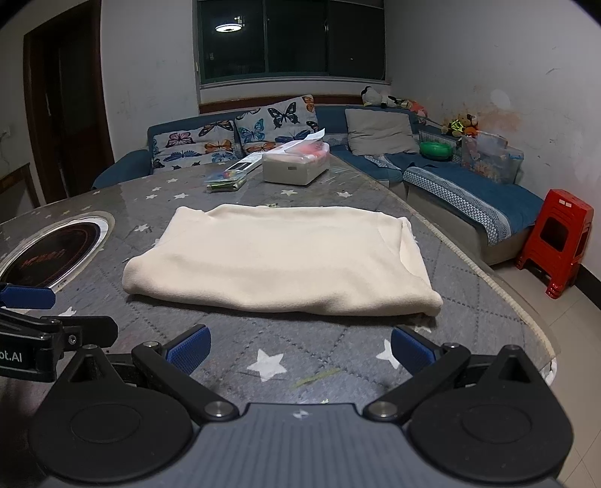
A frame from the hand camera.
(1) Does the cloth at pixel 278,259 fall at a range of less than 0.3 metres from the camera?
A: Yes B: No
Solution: A
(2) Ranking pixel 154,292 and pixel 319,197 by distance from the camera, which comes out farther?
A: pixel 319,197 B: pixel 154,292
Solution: A
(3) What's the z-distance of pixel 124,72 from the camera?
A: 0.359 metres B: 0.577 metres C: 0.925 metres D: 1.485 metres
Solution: D
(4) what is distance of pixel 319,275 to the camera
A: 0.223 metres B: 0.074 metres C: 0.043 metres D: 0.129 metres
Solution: A
